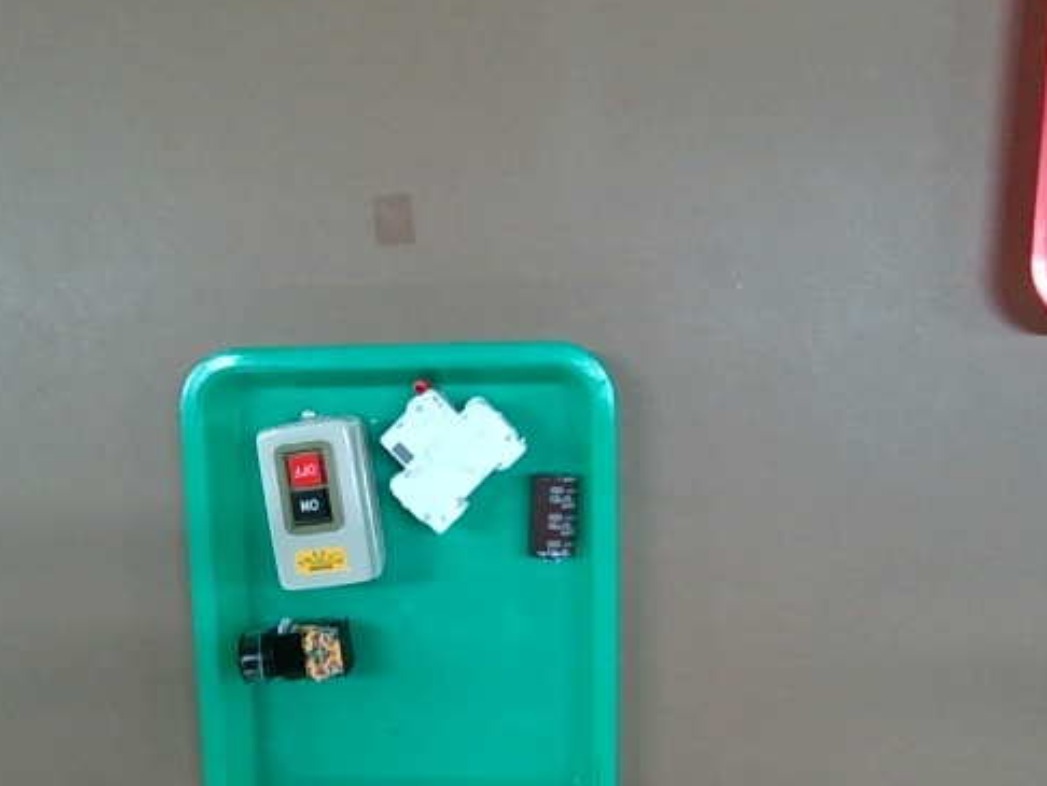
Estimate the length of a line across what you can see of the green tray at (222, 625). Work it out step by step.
Real size ≈ 26.4 cm
Edges: (192, 606), (619, 606)
Apparent size = 619 - 192 = 427 px
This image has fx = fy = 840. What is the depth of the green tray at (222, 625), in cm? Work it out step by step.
Depth = focal length × real size / apparent size = 840 × 26.4 / 427 = 51.9 cm
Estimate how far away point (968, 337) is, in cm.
50.4
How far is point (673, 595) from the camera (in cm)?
53.4
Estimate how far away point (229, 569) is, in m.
0.530
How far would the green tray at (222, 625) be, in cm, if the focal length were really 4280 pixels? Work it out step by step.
Depth = focal length × real size / apparent size = 4280 × 26.4 / 427 = 264.6 cm
